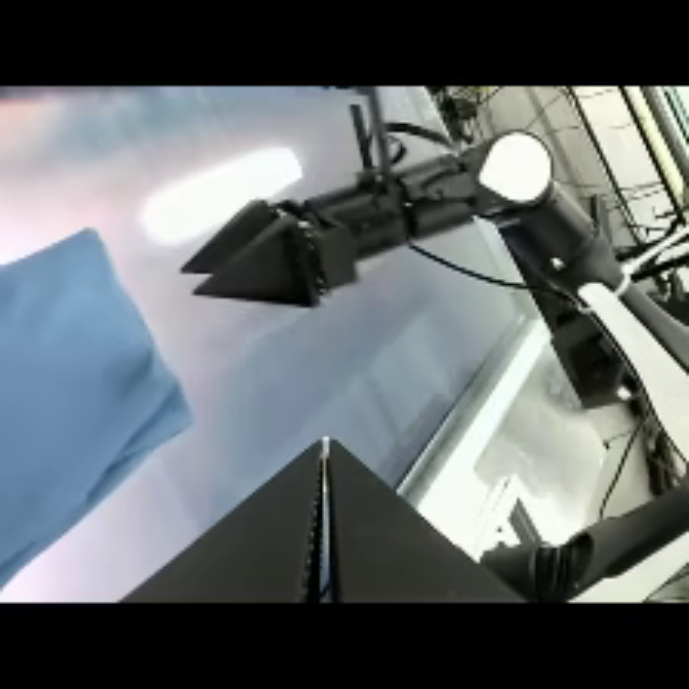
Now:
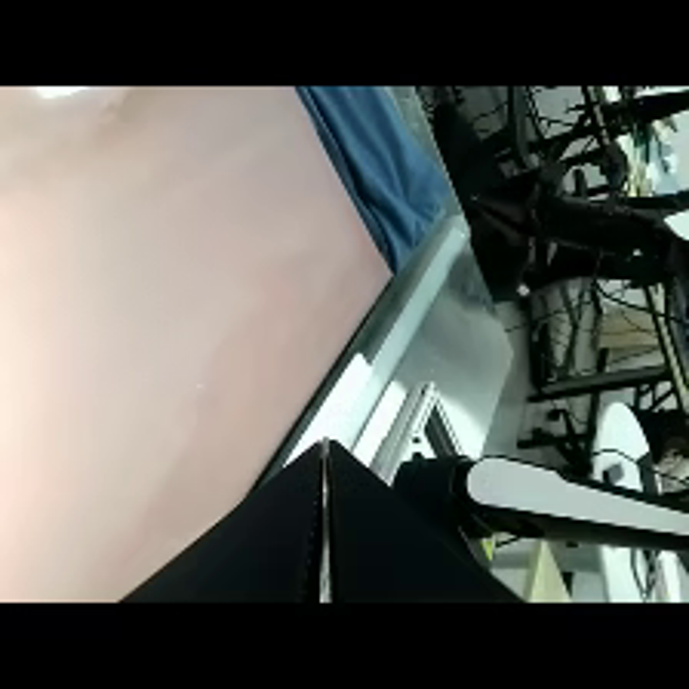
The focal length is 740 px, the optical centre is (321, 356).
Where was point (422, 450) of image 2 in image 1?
[507, 539]
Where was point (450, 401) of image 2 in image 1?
[535, 493]
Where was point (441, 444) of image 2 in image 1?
[527, 533]
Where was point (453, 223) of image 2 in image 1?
[533, 326]
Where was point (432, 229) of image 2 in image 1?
[511, 332]
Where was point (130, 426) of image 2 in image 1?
[227, 504]
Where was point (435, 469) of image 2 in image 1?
[516, 553]
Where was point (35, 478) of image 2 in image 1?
[147, 544]
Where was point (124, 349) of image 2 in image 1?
[223, 438]
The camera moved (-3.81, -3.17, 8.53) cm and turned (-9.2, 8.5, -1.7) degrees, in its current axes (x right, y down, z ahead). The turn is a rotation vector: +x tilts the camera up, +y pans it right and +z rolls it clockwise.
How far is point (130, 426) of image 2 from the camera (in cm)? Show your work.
Match in image 1: (227, 504)
Lens distortion: small
With the camera's turn undone = (227, 504) rotated by (9.2, -8.5, 1.7) degrees = (112, 381)
Disparity in y = 381 - 426 = -45 px
Pixels from centre = 381 - 356 = 25 px
Depth = (focal length * move down - pixels from centre * move ahead) / disparity = (740 * (-3.17) - 25 * 8.53) / (-45) = (-2345.8 - 213.25) / (-45) = -2559.05 / (-45) = 56.9 cm
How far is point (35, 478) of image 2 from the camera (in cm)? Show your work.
Match in image 1: (147, 544)
Lens distortion: small
With the camera's turn undone = (147, 544) rotated by (9.2, -8.5, 1.7) degrees = (29, 420)
Disparity in y = 420 - 478 = -58 px
Pixels from centre = 420 - 356 = 64 px
Depth = (focal length * move down - pixels from centre * move ahead) / disparity = (740 * (-3.17) - 64 * 8.53) / (-58) = (-2345.8 - 545.92) / (-58) = -2891.72 / (-58) = 49.9 cm
